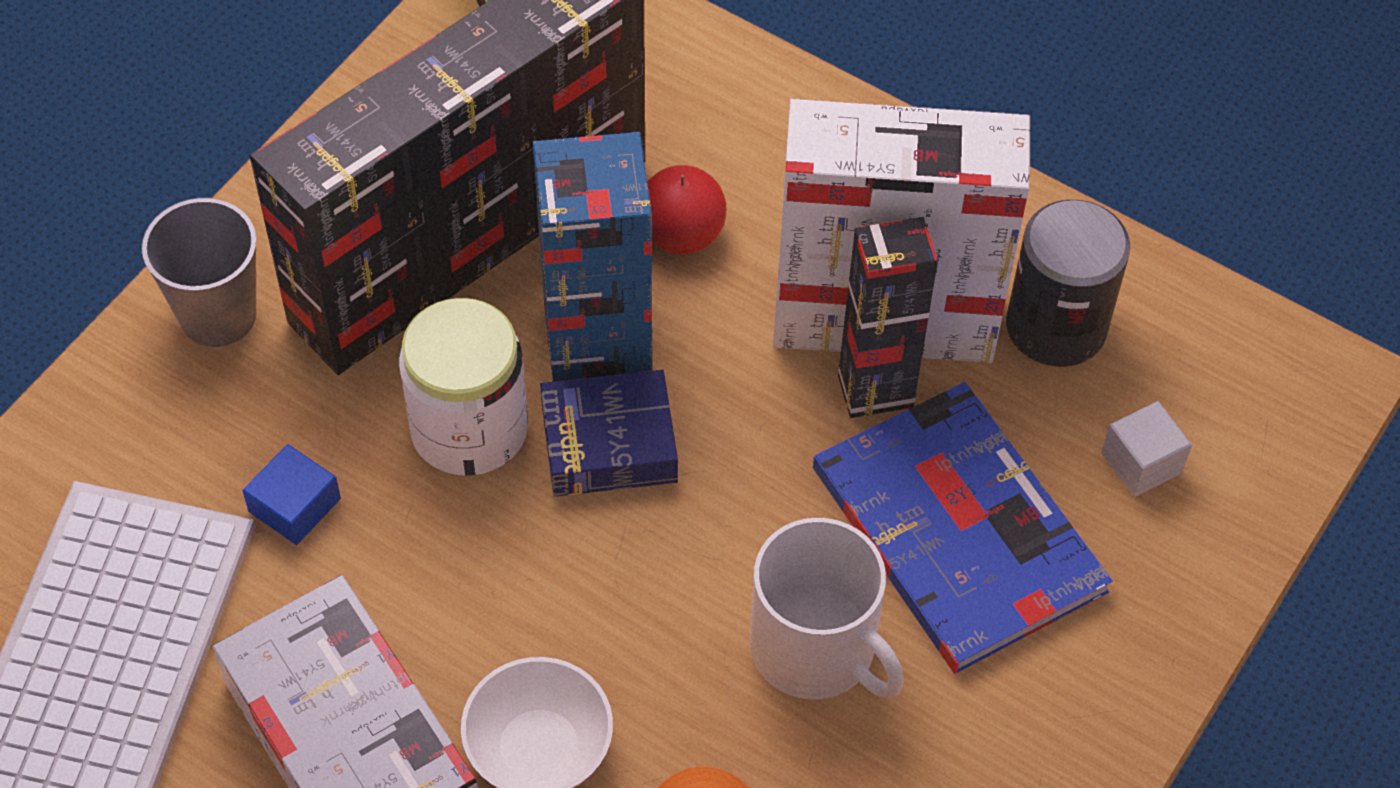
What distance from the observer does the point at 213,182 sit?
9.185 feet

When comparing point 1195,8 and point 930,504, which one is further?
point 1195,8

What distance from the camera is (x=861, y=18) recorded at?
9.659 feet

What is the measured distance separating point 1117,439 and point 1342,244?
117.3cm

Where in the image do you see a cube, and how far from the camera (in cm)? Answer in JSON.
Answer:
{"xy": [1146, 448], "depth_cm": 169.6}

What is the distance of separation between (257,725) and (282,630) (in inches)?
2.46

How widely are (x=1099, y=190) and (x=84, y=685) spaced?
1531 millimetres

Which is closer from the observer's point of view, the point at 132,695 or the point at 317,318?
the point at 132,695

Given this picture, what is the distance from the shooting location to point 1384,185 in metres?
2.822

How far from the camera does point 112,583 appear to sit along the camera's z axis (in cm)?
165.5

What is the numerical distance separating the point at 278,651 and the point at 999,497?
1.641ft

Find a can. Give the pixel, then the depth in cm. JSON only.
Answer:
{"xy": [1067, 282], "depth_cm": 168.9}

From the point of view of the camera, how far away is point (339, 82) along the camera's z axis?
1910 mm

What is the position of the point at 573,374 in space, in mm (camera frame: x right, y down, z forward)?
(-90, -14, 1756)

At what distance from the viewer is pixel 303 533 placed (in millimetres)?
1690

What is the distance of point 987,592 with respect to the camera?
5.450 ft

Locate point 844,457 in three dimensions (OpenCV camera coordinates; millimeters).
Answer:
(101, 44, 1716)

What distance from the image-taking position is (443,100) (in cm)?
164.8

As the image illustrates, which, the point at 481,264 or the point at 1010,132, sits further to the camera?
the point at 481,264
